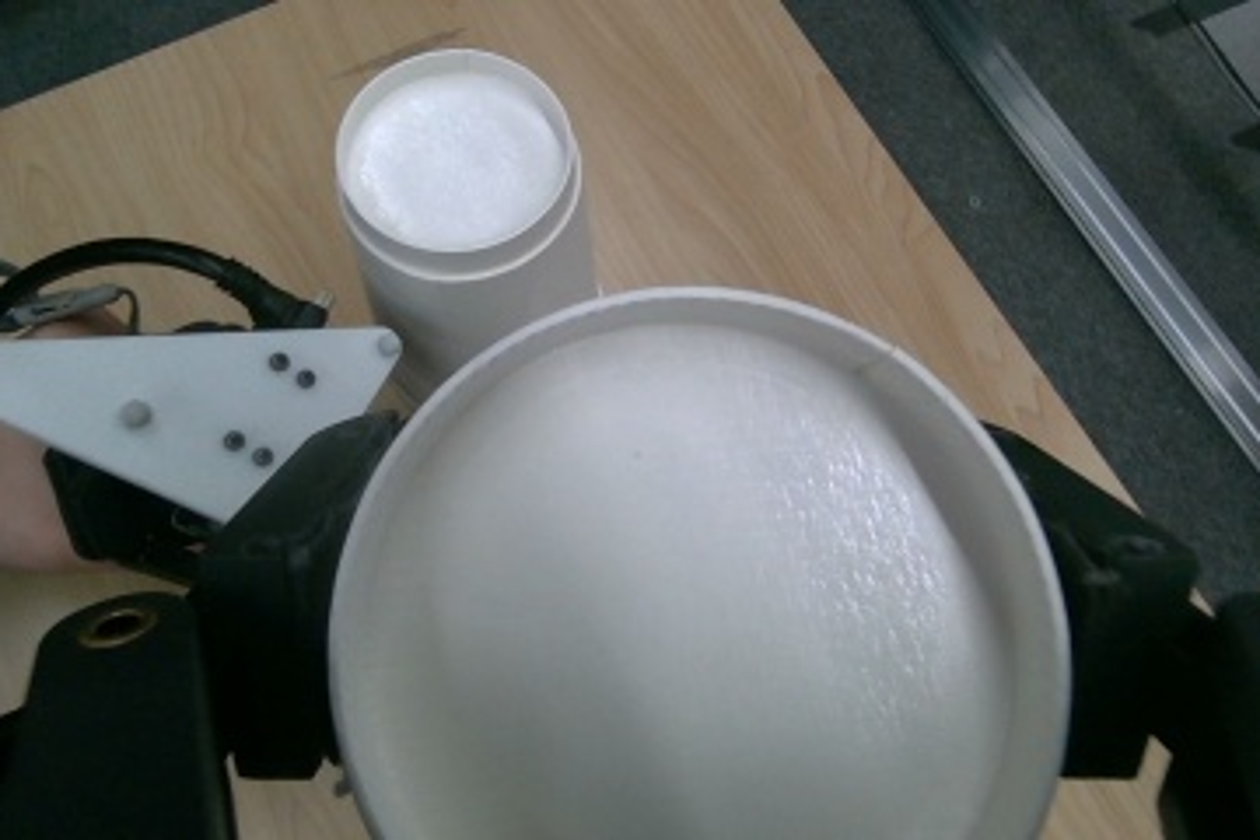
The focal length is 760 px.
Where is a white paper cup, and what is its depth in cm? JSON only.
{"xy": [456, 148], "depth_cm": 19.3}
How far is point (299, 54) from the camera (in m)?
0.481
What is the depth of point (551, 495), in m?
0.082
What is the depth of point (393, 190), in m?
0.190
